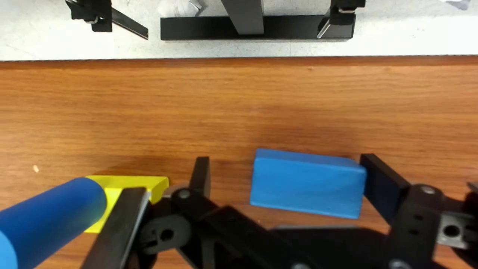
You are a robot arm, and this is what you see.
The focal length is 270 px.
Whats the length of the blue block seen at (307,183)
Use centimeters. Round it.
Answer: Around 6 centimetres.
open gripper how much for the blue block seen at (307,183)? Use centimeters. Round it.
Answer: Around 3 centimetres.
